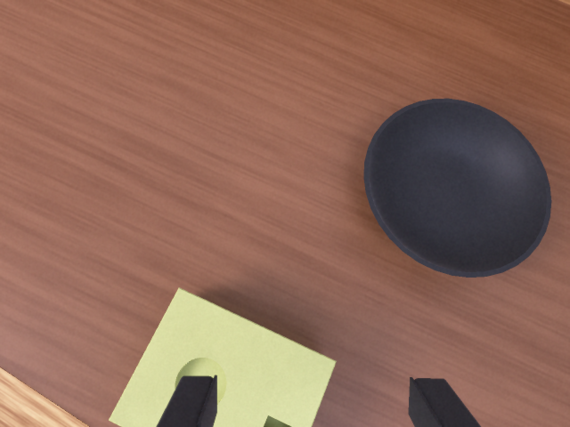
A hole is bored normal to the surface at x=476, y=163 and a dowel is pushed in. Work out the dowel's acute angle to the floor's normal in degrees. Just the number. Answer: 26
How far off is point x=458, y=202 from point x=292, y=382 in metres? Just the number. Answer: 0.16
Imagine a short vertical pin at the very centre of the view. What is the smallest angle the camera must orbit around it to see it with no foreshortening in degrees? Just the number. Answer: 72
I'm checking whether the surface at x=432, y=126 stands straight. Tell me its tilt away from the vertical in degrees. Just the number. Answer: 44
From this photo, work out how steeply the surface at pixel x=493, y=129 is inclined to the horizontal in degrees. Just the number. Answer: 60
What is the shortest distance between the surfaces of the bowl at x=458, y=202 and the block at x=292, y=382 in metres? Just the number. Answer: 0.07
